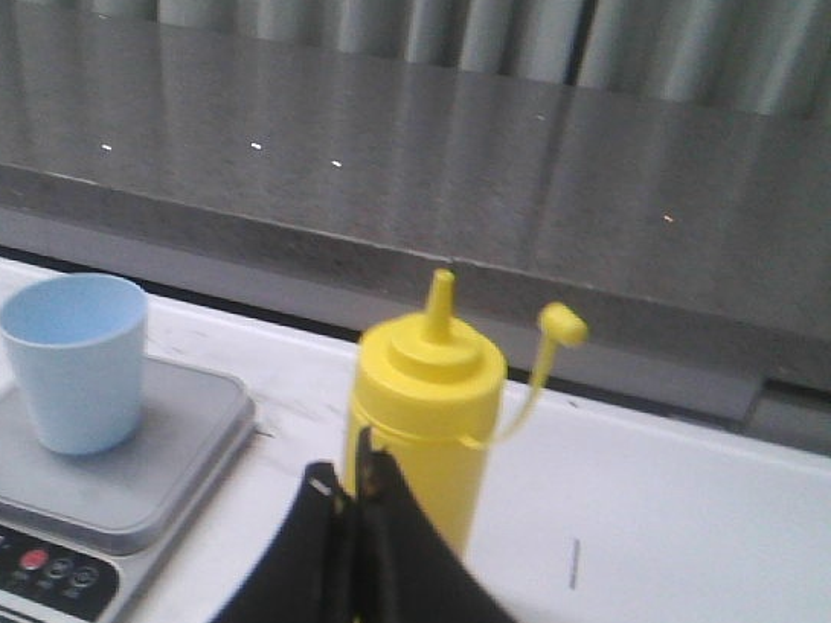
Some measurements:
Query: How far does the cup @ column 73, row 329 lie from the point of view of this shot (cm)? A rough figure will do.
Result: 42 centimetres
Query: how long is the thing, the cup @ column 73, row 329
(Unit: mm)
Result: 97 millimetres
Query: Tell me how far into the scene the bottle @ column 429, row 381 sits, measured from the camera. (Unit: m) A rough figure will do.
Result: 0.29 metres
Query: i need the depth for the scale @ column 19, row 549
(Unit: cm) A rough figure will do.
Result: 38 centimetres
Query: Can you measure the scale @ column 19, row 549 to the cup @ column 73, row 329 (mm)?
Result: 116 millimetres
